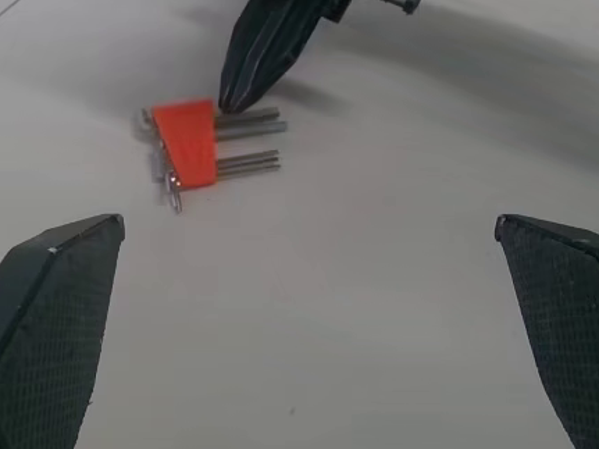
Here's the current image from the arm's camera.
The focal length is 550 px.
Let me check the distance from the spot at (100, 338) to the spot at (196, 100). Report lengths in metres.
approx. 0.18 m
Let me check the distance from the spot at (267, 149) to the spot at (264, 35). Report lengths in metres.
approx. 0.05 m
Let me check the distance from the spot at (577, 303) to the spot at (264, 118). Report lengths in metres.
approx. 0.20 m
how about the spot at (264, 118), is it farther than 0.1 m from the camera
yes
I need to know: is the spot at (581, 444) nearer the camera than the spot at (196, 100) is?
yes
camera to the spot at (577, 303) distance pls
Report lengths in metres.
approx. 0.08 m
